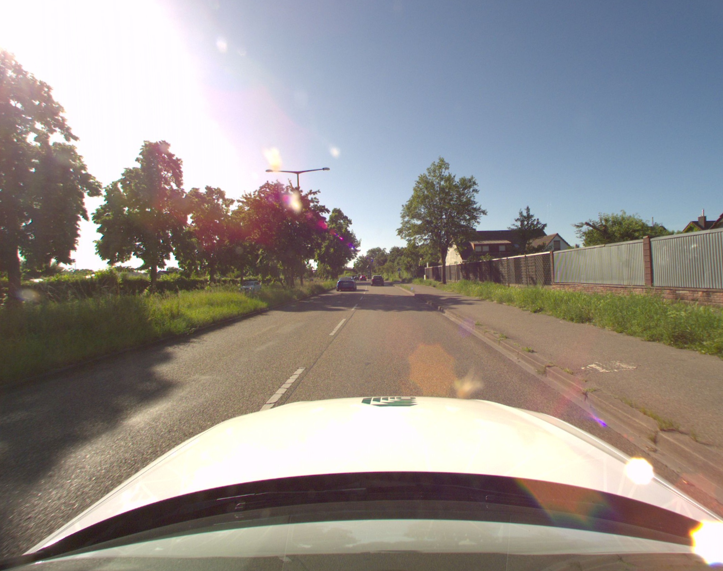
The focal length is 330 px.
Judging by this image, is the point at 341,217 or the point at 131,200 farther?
the point at 341,217

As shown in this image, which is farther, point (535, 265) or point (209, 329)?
point (535, 265)

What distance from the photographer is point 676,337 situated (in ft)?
17.4

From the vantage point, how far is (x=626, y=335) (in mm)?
6130

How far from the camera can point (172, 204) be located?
34.2m

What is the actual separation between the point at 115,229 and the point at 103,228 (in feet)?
10.9

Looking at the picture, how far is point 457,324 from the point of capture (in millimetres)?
9704

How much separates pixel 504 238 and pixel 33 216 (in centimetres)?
5041

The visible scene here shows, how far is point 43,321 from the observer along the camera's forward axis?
23.6 feet

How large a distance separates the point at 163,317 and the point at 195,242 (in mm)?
31053

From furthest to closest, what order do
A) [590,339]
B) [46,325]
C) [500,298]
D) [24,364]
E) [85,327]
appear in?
1. [500,298]
2. [85,327]
3. [46,325]
4. [590,339]
5. [24,364]

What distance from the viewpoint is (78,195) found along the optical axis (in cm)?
2319

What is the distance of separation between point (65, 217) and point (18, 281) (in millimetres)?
5456

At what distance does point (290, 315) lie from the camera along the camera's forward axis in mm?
13502

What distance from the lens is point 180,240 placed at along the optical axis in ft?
110

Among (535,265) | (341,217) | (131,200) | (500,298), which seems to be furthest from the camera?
(341,217)

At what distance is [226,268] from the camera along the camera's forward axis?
4604 cm

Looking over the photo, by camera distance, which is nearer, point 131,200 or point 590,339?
point 590,339

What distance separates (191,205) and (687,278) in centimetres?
3629

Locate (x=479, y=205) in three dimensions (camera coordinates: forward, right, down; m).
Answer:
(32.56, 12.17, -8.06)

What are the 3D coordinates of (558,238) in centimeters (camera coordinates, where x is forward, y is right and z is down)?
(4144, 2604, -608)

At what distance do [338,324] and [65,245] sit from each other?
21.5 metres

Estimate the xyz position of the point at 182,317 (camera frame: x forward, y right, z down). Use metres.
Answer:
(9.86, -5.04, 0.88)
